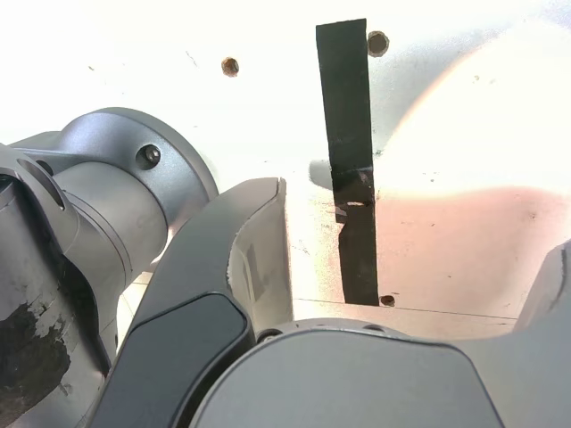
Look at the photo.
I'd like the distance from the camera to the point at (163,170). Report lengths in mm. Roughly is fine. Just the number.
182

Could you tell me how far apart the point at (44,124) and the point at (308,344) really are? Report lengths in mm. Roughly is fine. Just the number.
223

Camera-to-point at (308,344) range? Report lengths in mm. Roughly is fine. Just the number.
60

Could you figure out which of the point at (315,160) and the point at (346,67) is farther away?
point at (315,160)

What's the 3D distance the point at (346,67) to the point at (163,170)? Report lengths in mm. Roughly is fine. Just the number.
104

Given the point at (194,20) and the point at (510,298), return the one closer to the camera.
point at (194,20)

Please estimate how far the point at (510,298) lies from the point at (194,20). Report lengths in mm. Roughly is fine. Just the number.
206

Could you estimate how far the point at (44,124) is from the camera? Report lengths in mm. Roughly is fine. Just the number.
208

